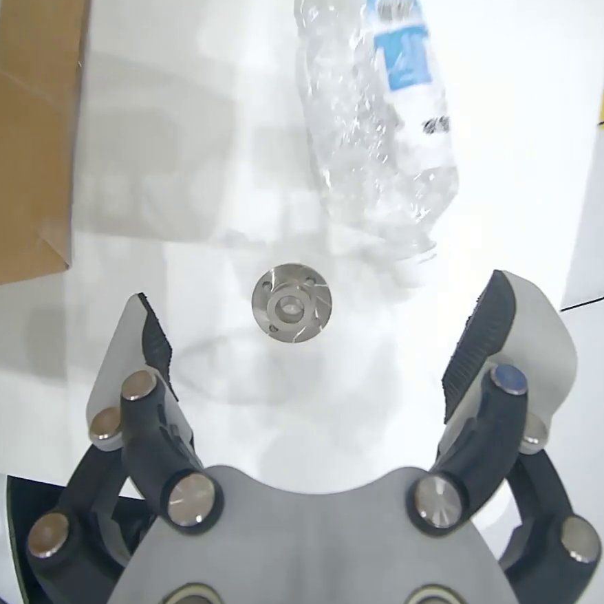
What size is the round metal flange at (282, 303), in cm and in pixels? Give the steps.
Real span ≈ 5.7 cm
Edge pixels: (251, 303), (331, 303)
Apparent span = 331 - 251 = 80 px
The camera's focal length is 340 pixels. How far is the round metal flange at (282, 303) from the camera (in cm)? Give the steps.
Distance from the camera = focal length · real span / apparent span = 340 · 5.7 / 80 = 24.2 cm
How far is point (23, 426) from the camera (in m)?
0.261
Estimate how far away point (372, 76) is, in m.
0.180
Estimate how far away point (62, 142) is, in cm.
22.2
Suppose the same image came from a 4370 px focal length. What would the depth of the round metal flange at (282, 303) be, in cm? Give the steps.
Distance from the camera = focal length · real span / apparent span = 4370 · 5.7 / 80 = 311.4 cm
